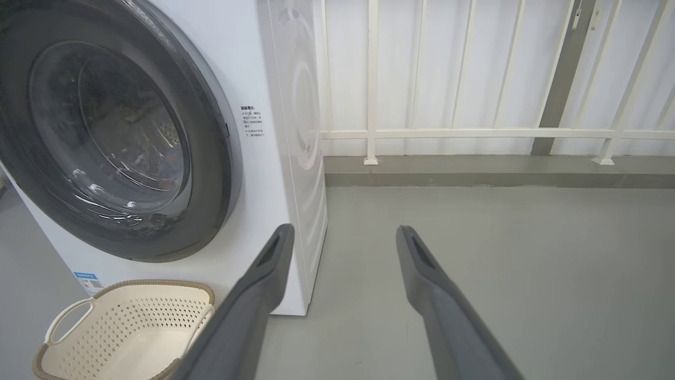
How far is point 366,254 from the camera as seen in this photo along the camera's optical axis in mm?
762

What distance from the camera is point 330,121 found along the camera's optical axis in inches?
45.52

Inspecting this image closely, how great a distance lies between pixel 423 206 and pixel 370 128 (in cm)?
40.3

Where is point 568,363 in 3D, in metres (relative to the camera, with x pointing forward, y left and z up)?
(0.444, -0.421, -0.315)

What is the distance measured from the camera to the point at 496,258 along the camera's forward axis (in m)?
0.702

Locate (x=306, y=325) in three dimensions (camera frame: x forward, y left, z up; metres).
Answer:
(0.568, 0.066, -0.299)

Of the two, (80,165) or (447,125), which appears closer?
(80,165)

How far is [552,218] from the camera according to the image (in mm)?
836

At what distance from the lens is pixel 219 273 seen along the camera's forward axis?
53.4 centimetres

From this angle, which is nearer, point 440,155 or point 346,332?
point 346,332

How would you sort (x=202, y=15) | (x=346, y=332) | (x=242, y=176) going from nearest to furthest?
(x=202, y=15) → (x=242, y=176) → (x=346, y=332)

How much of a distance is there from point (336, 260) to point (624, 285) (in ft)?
2.308

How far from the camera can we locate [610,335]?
18.74 inches

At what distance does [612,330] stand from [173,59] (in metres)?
0.893

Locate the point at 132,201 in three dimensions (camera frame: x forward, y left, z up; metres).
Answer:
(0.493, 0.397, -0.022)

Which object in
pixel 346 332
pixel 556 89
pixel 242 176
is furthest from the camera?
pixel 556 89

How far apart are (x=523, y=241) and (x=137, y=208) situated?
0.976 metres

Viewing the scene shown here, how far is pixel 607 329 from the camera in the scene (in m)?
0.490

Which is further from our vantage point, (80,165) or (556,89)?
(556,89)

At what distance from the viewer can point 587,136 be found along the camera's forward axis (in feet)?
3.175

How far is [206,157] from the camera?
0.375 m

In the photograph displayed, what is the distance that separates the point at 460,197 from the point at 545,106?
19.56 inches

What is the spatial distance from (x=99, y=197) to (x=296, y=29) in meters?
0.490
